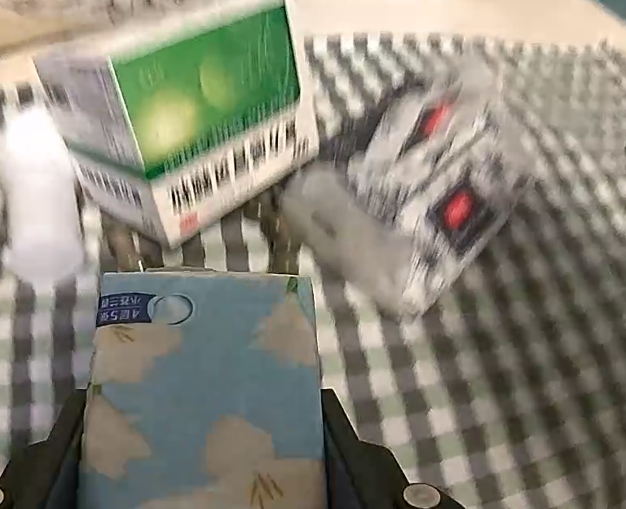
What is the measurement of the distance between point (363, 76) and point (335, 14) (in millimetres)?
95

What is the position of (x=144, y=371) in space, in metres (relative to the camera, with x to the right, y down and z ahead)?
(-0.034, 0.024, 0.098)

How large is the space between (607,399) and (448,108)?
5.68 inches

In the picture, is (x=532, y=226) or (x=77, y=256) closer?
(x=77, y=256)

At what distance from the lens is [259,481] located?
9.1cm

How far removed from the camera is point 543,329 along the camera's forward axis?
0.682 feet

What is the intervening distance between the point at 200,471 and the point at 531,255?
19.8cm

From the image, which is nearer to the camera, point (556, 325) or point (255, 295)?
point (255, 295)

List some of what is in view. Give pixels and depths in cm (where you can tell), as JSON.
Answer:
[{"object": "green carton", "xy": [195, 123], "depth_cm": 17.3}, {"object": "patterned packet", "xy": [430, 189]}, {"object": "blue tissue pack", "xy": [204, 426], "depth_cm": 9.5}, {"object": "small white bottle", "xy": [40, 198], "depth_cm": 19.3}]

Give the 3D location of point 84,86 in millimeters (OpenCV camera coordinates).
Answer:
(-80, -62, 162)

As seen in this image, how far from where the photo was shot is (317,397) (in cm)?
10.5

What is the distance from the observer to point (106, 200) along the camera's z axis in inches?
8.14

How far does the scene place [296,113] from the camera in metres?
0.21

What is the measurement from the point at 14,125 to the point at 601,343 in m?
0.30

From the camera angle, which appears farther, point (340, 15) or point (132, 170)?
point (340, 15)

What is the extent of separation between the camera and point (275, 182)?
230 millimetres

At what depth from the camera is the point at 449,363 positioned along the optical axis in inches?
7.69

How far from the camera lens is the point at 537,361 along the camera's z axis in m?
0.20
